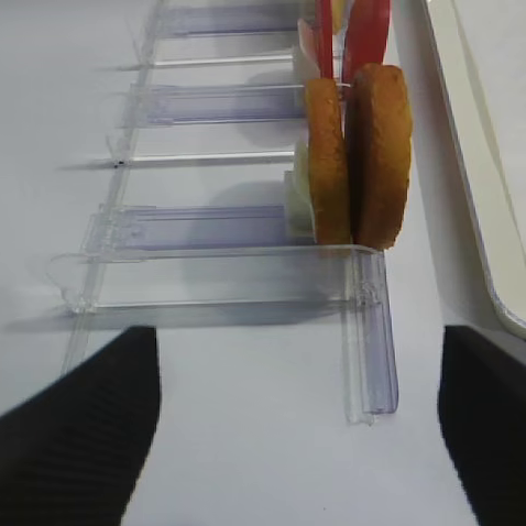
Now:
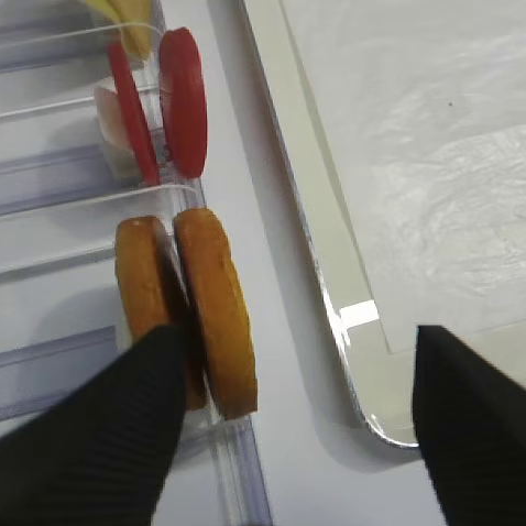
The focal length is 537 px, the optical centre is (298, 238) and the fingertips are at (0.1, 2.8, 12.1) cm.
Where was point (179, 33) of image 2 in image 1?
out of view
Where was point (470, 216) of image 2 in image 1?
out of view
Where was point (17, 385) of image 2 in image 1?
[190, 234]
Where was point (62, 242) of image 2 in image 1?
[243, 146]
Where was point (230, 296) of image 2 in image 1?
[400, 100]
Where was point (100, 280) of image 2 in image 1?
[270, 175]
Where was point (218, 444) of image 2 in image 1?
[348, 312]
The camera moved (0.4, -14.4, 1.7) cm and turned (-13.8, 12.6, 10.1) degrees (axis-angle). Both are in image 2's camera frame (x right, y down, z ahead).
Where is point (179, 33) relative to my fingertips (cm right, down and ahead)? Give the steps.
In image 1: out of view, so can't triangulate
Estimated depth ≈ 30.0 cm
Right of the camera = (x - centre x) × depth / focal length = (179 - 298) × 30.0 / 537 = -6.6 cm
Down from the camera = (y - centre y) × depth / focal length = (33 - 238) × 30.0 / 537 = -11.5 cm
Offset = (right, down, depth) - fingertips = (-6.6, -11.5, 30.0) - (0.1, 2.8, 12.1) = (-6.7, -14.3, 17.9) cm
Would the fingertips close on that exact spot? no
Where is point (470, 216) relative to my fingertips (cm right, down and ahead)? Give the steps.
In image 1: out of view, so can't triangulate
Estimated depth ≈ 35.3 cm
Right of the camera = (x - centre x) × depth / focal length = (470 - 298) × 35.3 / 537 = 11.3 cm
Down from the camera = (y - centre y) × depth / focal length = (216 - 238) × 35.3 / 537 = -1.4 cm
Offset = (right, down, depth) - fingertips = (11.3, -1.4, 35.3) - (0.1, 2.8, 12.1) = (11.2, -4.2, 23.2) cm
Would the fingertips close on that exact spot? no
